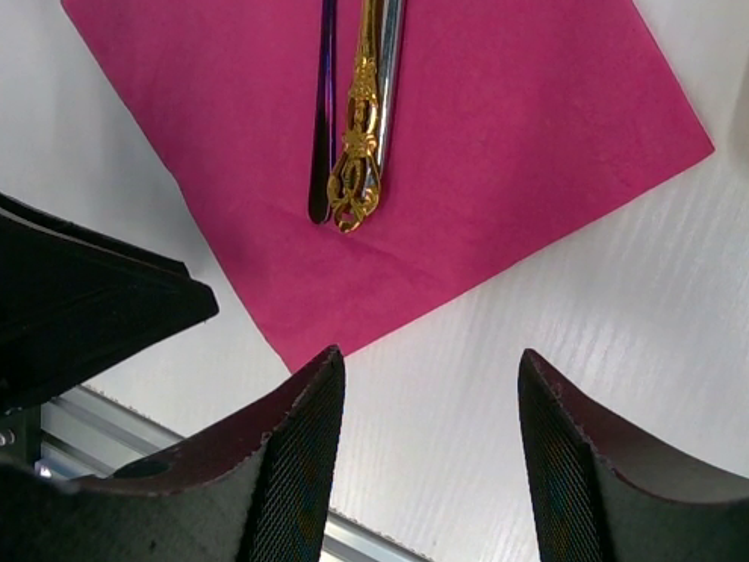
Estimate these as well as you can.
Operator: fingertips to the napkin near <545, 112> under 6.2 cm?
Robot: no
